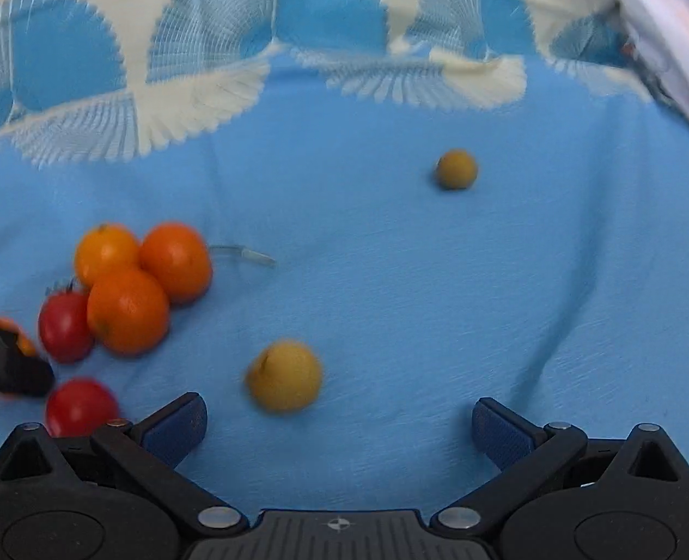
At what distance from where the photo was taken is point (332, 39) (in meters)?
0.38

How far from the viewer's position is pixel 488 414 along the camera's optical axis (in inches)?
4.41

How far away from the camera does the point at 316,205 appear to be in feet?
0.73

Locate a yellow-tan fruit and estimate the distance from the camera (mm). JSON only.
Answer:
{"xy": [284, 376], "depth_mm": 133}

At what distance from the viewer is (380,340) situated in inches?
6.37

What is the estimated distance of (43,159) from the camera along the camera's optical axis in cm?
26.0

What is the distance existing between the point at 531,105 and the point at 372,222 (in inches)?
10.03

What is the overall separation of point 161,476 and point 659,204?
0.34 metres

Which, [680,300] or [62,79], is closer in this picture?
[680,300]

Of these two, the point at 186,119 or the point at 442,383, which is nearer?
the point at 442,383

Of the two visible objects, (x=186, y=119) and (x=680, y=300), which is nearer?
(x=680, y=300)

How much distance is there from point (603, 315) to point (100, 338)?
0.725 feet

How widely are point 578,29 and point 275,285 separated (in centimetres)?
67.4

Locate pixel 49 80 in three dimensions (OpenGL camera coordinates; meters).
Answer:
(-0.303, 0.213, -0.303)

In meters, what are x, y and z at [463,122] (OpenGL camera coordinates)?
(0.097, 0.129, -0.306)

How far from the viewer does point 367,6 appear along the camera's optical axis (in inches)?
14.50

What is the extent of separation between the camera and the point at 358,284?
0.18 meters

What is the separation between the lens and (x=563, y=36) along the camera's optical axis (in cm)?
50.6
